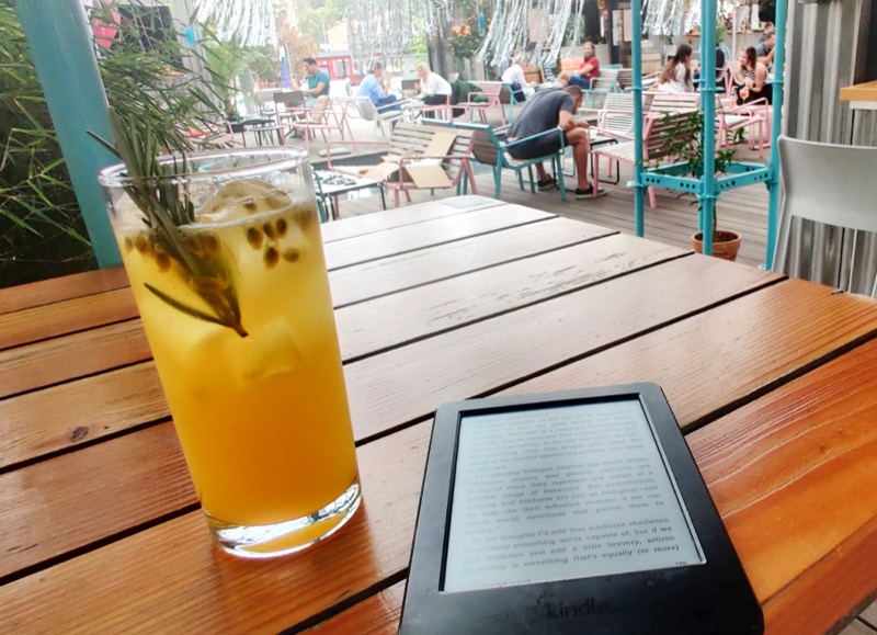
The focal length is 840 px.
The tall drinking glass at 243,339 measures 6.9 cm across.
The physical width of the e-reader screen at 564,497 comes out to 8.9 cm.
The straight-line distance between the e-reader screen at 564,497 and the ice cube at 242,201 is 16.7 cm.
